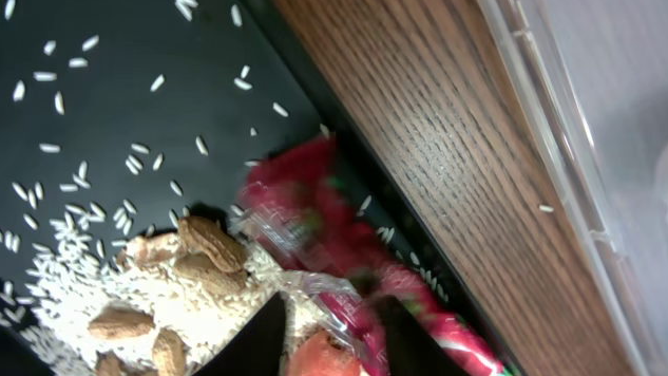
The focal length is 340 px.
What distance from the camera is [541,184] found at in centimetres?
13.3

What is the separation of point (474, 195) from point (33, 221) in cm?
17.4

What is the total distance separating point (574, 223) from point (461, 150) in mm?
57

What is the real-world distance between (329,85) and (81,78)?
0.088 meters

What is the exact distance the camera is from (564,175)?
0.130m

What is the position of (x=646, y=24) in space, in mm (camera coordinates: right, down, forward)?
(106, -55, 114)

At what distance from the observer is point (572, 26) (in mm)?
115

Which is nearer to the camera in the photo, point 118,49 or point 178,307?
point 118,49

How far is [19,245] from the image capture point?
138mm

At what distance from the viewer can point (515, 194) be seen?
0.134 m

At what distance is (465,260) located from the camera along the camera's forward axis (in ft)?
0.465

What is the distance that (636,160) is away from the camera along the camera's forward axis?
0.415ft

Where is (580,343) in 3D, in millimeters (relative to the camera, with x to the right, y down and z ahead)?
(113, 71, 154)

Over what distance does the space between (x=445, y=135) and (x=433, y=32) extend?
1.44 inches

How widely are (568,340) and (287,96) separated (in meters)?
0.163

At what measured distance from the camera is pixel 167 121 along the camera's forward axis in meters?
0.124

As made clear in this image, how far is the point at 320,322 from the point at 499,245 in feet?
0.261

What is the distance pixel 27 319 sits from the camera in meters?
0.148

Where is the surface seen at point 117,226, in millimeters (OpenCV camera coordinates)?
(-86, 15, 135)
